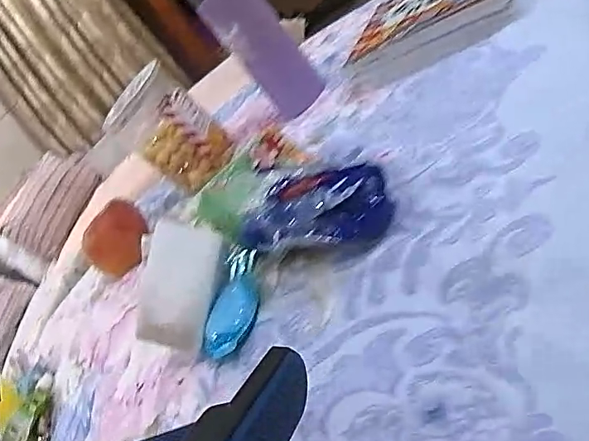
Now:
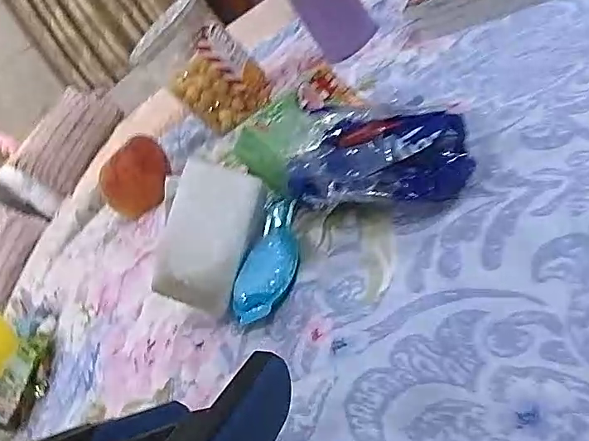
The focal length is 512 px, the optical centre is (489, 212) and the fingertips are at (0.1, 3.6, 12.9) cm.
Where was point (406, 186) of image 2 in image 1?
[337, 230]
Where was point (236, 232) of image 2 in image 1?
[205, 281]
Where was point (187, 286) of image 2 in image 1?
[167, 331]
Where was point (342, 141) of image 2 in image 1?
[283, 196]
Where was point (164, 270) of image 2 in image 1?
[146, 318]
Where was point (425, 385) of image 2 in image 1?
[356, 395]
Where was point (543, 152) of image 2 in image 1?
[451, 190]
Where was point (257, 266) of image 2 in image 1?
[224, 308]
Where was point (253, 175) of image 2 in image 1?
[216, 230]
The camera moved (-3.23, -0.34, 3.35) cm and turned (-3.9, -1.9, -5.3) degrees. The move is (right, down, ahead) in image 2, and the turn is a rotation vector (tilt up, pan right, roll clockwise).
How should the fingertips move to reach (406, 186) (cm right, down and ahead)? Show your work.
Same point in image 1: (337, 230)
Lens distortion: too large to triangulate
Depth ≈ 22.4 cm
Right of the camera = (x - centre x) * depth / focal length = (406 - 489) * 22.4 / 512 = -3.6 cm
Down from the camera = (y - centre y) * depth / focal length = (186 - 212) * 22.4 / 512 = -1.1 cm
From the fingertips = (right, down, depth) - fingertips = (-3.6, -1.1, 22.4) - (0.1, 3.6, 12.9) = (-3.7, -4.7, 9.5) cm
Between the fingers? no
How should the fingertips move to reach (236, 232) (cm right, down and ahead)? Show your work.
Same point in image 1: (205, 281)
Lens distortion: too large to triangulate
Depth ≈ 25.2 cm
Right of the camera ≈ -13.7 cm
Down from the camera ≈ 1.1 cm
From the fingertips = (right, down, depth) - fingertips = (-13.7, 1.1, 25.2) - (0.1, 3.6, 12.9) = (-13.8, -2.5, 12.3) cm
Between the fingers? no
